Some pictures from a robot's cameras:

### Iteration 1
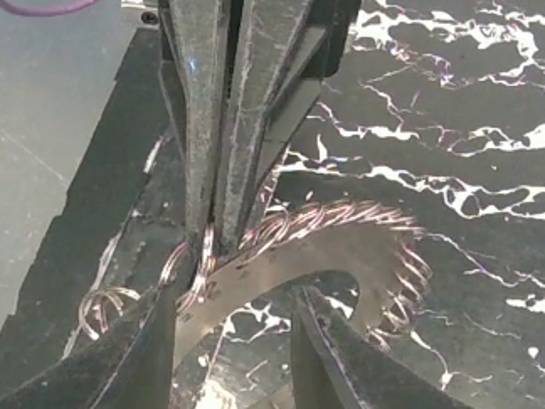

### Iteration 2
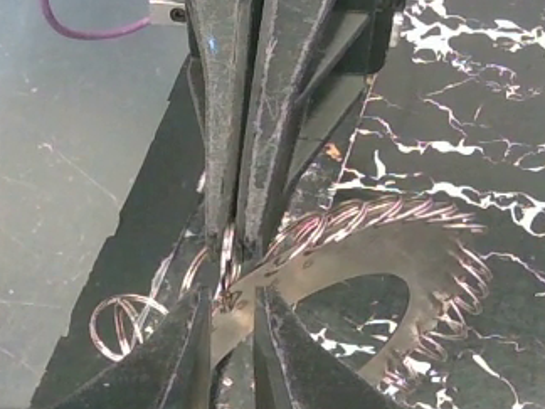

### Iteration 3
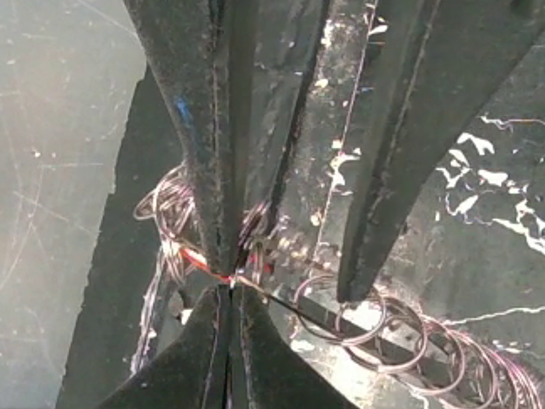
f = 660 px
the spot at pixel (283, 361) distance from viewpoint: 9.9 centimeters.
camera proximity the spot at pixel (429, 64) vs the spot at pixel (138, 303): The spot at pixel (429, 64).
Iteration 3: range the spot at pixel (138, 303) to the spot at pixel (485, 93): 36.1 centimeters.
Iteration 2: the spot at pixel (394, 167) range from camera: 47.7 centimeters.
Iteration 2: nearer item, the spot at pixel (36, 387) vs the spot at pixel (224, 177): The spot at pixel (224, 177).
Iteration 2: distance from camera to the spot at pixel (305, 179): 49.0 centimeters.
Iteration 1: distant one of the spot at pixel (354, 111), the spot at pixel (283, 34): The spot at pixel (354, 111).
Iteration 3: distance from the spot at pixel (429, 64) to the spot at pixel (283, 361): 4.9 centimeters.
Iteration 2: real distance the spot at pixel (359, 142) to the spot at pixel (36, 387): 29.1 centimeters.
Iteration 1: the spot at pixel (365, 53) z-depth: 52.8 centimeters.
